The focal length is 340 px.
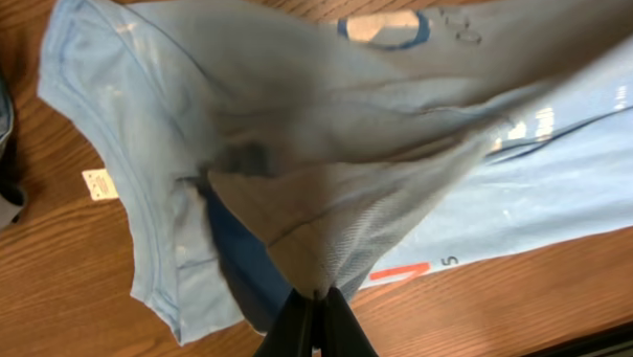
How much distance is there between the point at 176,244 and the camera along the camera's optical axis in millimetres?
297

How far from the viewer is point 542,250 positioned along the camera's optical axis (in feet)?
1.085

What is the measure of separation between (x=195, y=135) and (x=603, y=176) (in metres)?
0.353

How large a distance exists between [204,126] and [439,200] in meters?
0.198

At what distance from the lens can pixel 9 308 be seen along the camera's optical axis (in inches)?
12.68

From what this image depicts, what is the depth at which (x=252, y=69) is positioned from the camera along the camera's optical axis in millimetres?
247

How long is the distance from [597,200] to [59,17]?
0.458 meters

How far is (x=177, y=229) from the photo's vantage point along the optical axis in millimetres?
292

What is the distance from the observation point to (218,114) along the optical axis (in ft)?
0.850

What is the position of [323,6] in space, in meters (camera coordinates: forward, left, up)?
(0.233, -0.005, 0.118)

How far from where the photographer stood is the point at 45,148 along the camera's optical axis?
26.2cm

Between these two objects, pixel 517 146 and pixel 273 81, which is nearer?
pixel 273 81

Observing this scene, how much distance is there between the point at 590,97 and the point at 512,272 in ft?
0.581

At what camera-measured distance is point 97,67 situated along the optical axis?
0.239m

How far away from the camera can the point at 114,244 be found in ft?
0.985

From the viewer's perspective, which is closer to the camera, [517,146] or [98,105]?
[98,105]

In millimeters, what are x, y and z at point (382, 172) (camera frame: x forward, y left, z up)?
(256, -50, 5)

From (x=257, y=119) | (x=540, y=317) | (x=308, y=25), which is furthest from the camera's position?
(x=540, y=317)

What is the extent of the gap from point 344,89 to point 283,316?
0.204 metres

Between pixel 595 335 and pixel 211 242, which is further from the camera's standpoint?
pixel 595 335

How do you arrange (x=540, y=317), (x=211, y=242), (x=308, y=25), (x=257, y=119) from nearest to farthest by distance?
(x=308, y=25) → (x=257, y=119) → (x=211, y=242) → (x=540, y=317)

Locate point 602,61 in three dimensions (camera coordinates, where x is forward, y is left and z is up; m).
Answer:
(0.249, -0.213, 0.087)

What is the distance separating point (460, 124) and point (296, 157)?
12.9 cm
